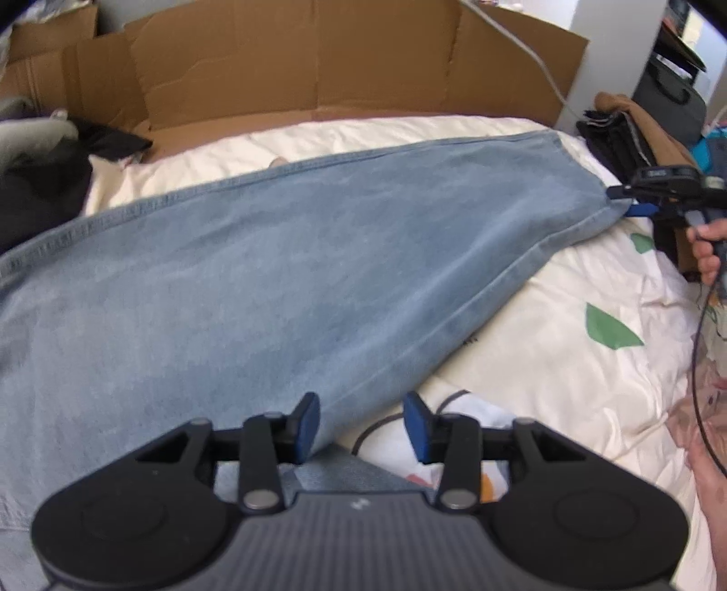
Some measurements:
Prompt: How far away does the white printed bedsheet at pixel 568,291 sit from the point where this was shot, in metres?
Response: 0.282 meters from the camera.

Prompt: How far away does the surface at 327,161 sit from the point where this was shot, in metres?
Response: 0.328 meters from the camera.

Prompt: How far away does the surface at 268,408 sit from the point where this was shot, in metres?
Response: 0.211 meters from the camera.

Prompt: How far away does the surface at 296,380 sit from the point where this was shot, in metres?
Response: 0.223 meters from the camera.

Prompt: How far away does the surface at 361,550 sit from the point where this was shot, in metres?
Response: 0.047 meters from the camera.

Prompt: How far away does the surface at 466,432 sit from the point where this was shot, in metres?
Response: 0.090 meters from the camera.

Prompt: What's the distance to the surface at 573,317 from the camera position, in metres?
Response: Looks like 0.267 meters.

